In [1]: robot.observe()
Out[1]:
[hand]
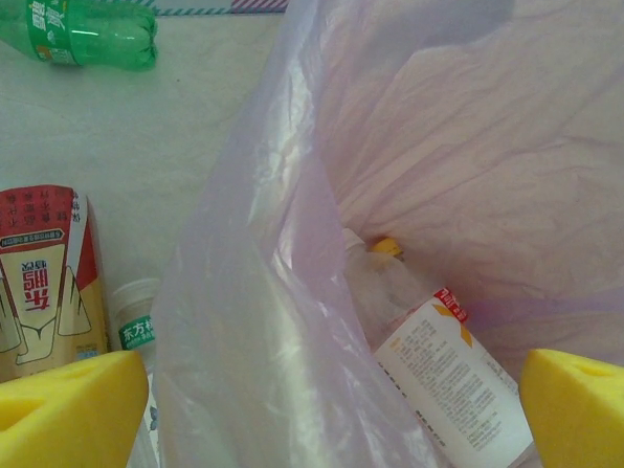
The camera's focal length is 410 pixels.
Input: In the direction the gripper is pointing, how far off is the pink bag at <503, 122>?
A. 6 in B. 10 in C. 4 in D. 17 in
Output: A
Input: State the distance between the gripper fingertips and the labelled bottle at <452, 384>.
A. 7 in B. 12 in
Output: A
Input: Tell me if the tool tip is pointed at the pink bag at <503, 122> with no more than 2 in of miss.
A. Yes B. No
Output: B
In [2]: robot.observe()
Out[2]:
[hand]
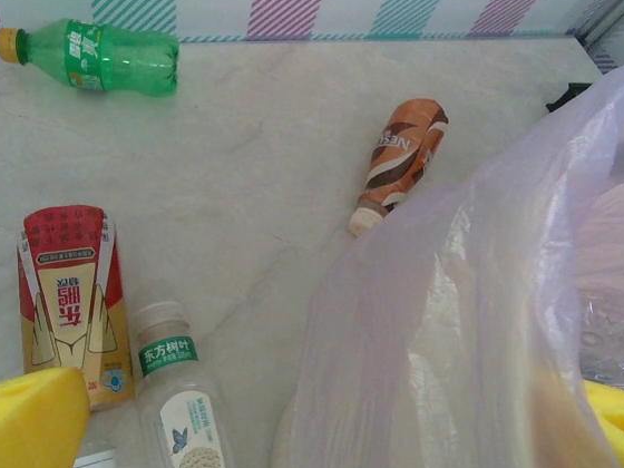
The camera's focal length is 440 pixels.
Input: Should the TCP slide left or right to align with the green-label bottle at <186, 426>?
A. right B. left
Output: B
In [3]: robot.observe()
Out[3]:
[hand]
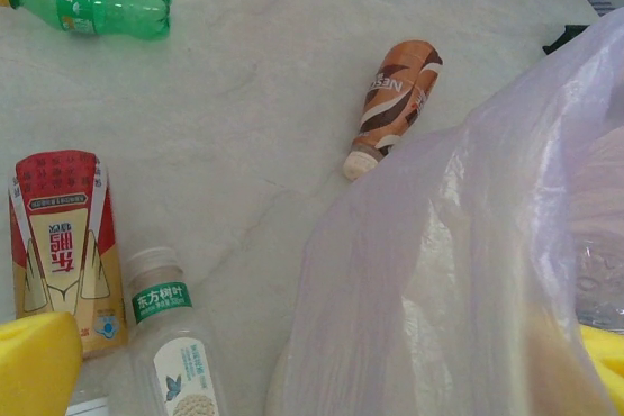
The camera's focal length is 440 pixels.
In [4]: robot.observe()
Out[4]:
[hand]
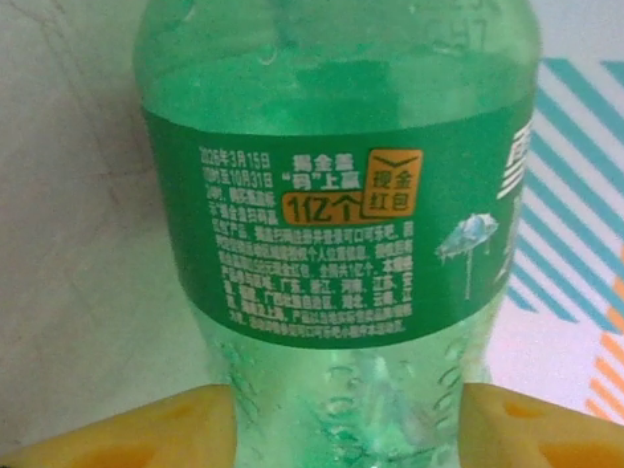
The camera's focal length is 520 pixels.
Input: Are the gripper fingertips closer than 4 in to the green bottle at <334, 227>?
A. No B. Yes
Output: B
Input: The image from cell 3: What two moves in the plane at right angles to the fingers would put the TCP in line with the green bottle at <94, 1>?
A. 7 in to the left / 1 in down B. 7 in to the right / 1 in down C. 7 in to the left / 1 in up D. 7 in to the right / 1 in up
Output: C
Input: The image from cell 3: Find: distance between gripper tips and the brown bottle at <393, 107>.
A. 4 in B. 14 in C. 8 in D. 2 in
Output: B
